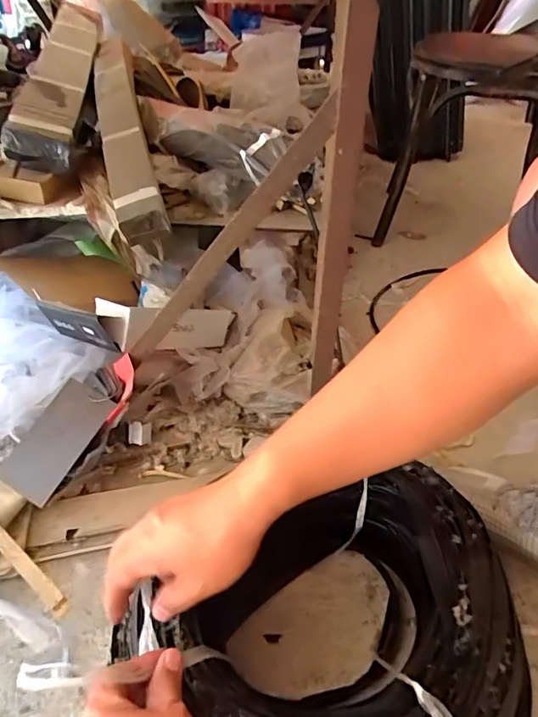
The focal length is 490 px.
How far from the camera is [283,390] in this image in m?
0.820

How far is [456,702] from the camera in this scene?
422 millimetres

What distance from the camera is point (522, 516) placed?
2.003 ft

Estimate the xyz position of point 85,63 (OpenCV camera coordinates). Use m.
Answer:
(-0.556, -0.896, 1.489)

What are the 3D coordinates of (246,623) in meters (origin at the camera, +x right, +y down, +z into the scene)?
(-0.027, 0.323, 0.599)

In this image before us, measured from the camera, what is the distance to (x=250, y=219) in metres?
0.587

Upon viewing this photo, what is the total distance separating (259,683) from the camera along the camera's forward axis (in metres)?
0.555

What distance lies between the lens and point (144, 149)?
1.054 m

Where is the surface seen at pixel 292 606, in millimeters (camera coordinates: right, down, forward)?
(29, 311, 616)

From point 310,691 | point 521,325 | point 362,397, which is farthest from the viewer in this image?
point 310,691

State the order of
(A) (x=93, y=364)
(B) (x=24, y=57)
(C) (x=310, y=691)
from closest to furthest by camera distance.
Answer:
(C) (x=310, y=691), (A) (x=93, y=364), (B) (x=24, y=57)

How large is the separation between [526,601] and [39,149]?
43.35 inches

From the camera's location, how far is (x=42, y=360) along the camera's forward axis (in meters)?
0.792

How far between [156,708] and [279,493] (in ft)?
0.576

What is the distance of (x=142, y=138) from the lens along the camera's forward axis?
1030 mm

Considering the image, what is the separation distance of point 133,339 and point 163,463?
0.200 metres

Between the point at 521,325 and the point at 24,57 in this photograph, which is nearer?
the point at 521,325

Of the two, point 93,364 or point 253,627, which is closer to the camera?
point 253,627

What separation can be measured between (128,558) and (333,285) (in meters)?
0.405

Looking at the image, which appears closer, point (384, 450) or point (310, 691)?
point (384, 450)

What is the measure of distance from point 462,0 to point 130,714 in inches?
84.59

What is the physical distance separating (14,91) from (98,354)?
93.7 cm

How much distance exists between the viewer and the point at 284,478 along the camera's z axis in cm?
37.2
